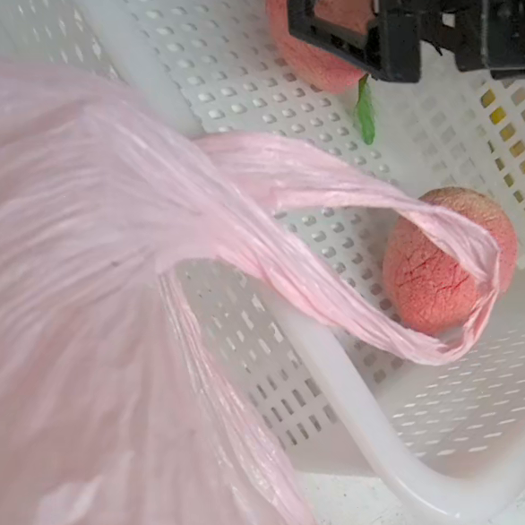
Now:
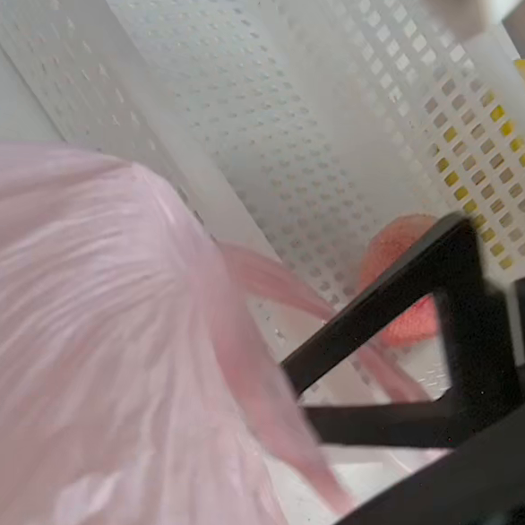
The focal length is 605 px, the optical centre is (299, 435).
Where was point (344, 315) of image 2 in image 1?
moved
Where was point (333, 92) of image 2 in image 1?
hidden
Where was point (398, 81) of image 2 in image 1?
hidden
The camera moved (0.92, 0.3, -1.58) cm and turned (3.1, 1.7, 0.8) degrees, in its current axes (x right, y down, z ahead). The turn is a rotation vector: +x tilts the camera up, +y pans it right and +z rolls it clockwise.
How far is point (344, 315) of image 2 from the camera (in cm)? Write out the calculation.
In image 1: it moved, so can't triangulate
Estimated depth ~ 15.6 cm
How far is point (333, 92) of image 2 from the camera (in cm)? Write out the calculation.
In image 1: hidden, so can't triangulate
Estimated depth ~ 41.0 cm
